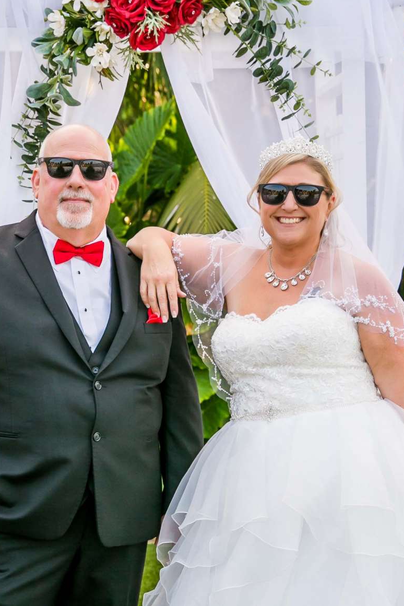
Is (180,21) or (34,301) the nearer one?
(34,301)

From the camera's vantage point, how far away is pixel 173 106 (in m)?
6.89

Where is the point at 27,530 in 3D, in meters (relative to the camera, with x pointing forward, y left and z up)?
(2.87, 0.49, -0.64)

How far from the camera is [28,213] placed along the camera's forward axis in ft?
11.9

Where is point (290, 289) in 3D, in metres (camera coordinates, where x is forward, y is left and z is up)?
(3.15, -0.26, 0.04)

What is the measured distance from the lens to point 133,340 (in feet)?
10.0

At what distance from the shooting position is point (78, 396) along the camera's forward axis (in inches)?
115

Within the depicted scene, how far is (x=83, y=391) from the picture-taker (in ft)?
9.64

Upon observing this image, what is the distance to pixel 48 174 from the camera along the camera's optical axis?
307 cm

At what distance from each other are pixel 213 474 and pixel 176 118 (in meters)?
4.75

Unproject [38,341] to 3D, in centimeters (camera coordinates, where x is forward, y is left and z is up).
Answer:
(293, 46, -11)

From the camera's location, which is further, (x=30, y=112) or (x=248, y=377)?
(x=30, y=112)

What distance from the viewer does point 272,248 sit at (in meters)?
3.23

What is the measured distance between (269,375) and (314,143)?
83 centimetres

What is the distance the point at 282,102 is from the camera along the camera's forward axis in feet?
12.5

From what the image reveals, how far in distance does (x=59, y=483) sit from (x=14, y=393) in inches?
11.1

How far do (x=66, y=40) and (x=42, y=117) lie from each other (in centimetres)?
26

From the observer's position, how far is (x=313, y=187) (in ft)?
10.1

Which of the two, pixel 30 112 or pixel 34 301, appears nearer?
pixel 34 301

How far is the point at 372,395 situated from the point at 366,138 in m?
1.16

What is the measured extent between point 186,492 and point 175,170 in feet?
15.4
